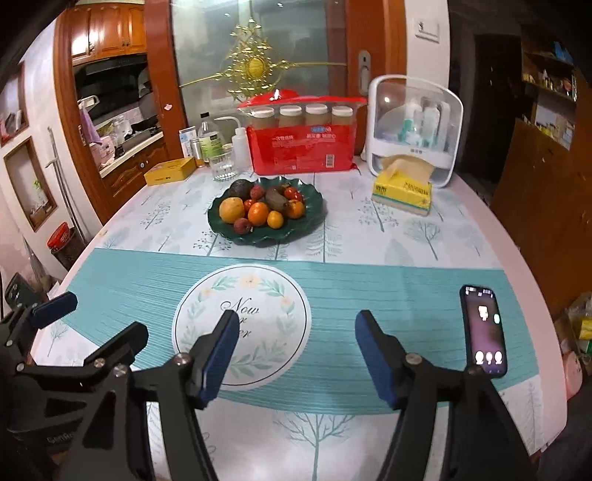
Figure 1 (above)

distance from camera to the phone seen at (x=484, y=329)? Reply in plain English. It's 23.2 centimeters away.
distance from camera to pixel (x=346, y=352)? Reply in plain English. Looks like 25.5 centimeters.
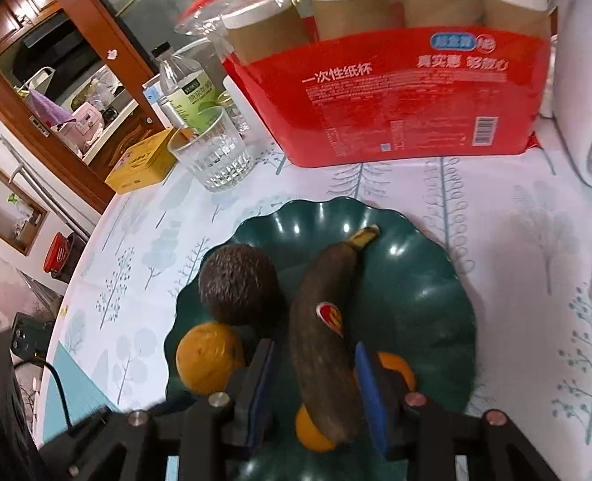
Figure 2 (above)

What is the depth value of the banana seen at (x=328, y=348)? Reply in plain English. The banana seen at (x=328, y=348) sits about 14.2 centimeters away.
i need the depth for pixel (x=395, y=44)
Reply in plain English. About 15.1 centimeters.
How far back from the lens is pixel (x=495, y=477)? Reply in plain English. 3.3 centimeters.
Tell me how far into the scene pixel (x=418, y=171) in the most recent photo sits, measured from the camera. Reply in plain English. The camera is 24.8 centimeters from pixel (x=418, y=171) in the most recent photo.
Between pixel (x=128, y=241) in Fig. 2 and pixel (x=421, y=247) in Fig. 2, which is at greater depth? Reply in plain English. The more distant is pixel (x=128, y=241) in Fig. 2.
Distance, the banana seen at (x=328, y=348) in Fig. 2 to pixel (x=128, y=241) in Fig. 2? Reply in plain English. I'd say 37.7 centimeters.
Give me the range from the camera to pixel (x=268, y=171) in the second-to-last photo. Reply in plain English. The camera is 59.9 centimeters from pixel (x=268, y=171) in the second-to-last photo.
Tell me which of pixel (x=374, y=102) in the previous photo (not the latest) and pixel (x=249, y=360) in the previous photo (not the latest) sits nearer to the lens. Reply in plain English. Pixel (x=249, y=360) in the previous photo (not the latest).
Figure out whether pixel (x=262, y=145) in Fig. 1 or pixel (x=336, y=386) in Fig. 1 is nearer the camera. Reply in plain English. Pixel (x=336, y=386) in Fig. 1 sits closer.
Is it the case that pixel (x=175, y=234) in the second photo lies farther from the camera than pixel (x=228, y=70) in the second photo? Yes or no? yes
